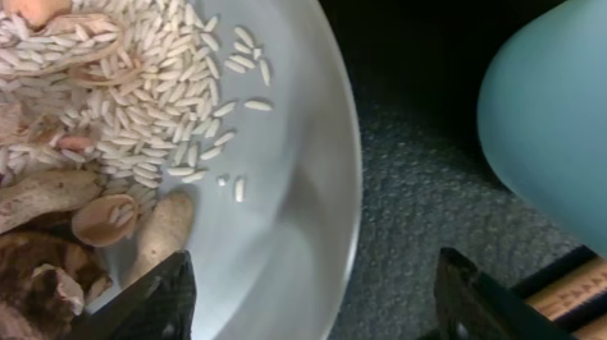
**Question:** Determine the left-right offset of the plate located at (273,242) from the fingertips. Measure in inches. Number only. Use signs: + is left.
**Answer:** +0.5

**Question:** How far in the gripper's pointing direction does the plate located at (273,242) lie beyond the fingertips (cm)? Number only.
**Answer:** 2.1

